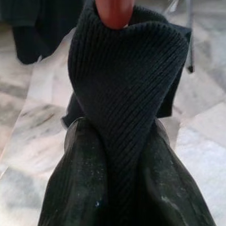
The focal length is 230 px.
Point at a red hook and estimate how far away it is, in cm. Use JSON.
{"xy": [115, 0], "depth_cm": 5.8}
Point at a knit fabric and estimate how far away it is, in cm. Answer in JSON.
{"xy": [129, 73], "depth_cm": 6.7}
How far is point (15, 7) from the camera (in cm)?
68.0
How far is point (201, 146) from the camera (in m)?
0.85
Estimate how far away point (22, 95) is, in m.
1.04
